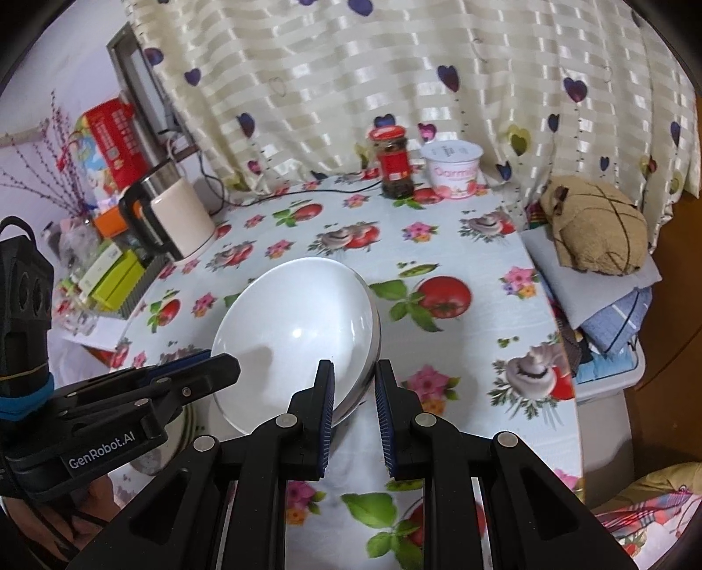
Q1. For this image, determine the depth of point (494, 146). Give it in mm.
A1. approx. 407 mm

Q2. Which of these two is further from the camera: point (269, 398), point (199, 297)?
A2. point (199, 297)

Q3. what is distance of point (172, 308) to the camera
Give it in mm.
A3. approx. 452 mm

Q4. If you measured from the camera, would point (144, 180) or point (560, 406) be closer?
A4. point (560, 406)

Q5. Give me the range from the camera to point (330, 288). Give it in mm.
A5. approx. 169 mm

